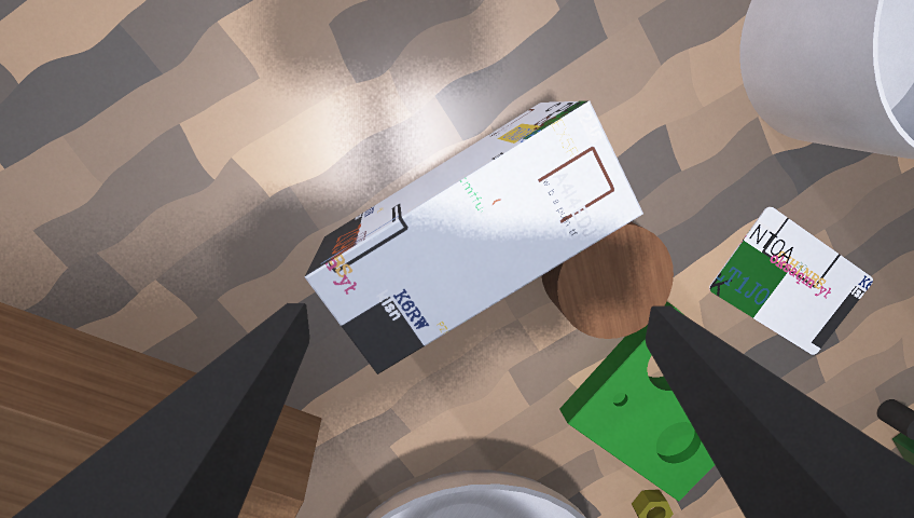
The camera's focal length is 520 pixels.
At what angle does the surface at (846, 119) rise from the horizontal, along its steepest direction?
87°
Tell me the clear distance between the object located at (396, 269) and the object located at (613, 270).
1.1 cm
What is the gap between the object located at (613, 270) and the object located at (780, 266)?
3.9 cm
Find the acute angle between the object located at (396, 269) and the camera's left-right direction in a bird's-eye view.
31°
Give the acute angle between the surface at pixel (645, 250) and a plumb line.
90°
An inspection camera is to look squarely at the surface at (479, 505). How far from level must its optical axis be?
88°
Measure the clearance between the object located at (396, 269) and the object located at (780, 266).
9.2 cm
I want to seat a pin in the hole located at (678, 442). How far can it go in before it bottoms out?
0.7 cm
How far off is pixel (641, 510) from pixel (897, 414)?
16.4 cm
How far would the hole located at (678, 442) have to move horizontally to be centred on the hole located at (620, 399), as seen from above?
4.8 cm
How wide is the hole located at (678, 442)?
2.7 cm
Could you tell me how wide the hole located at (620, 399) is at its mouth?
0.8 cm
